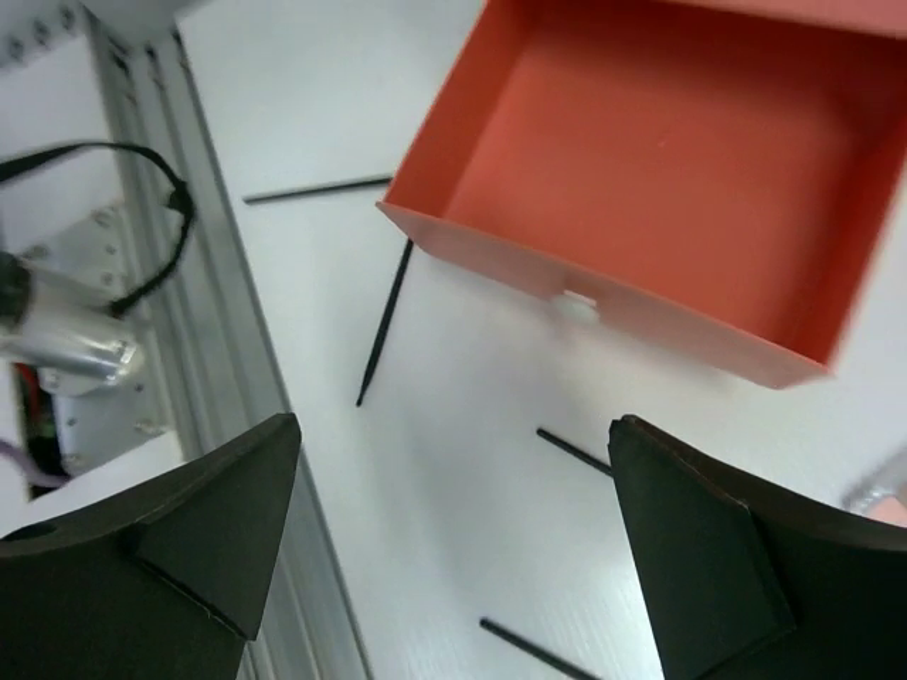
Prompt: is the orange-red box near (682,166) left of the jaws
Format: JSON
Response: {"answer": false}

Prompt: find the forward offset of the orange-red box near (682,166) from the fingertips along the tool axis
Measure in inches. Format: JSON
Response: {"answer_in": 8.3}

